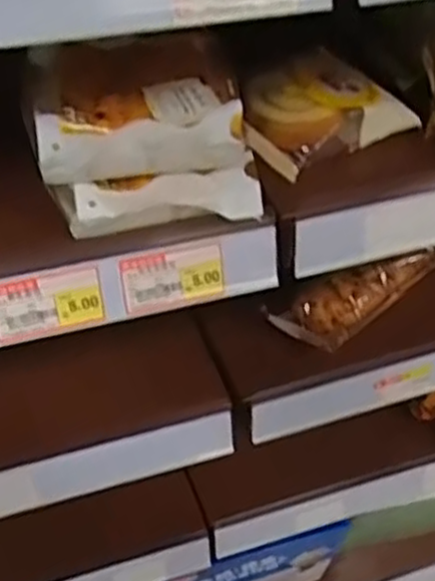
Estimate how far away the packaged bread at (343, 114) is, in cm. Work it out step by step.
Edges: (247, 146), (381, 87)
Physical size ≈ 10.8 cm
Size in pixels = √((381 − 247)² + (146 − 87)²) = 146 px
Focal length ≈ 760 px
Depth = focal length × physical size / size in pixels = 760 × 10.8 / 146 = 56.2 cm
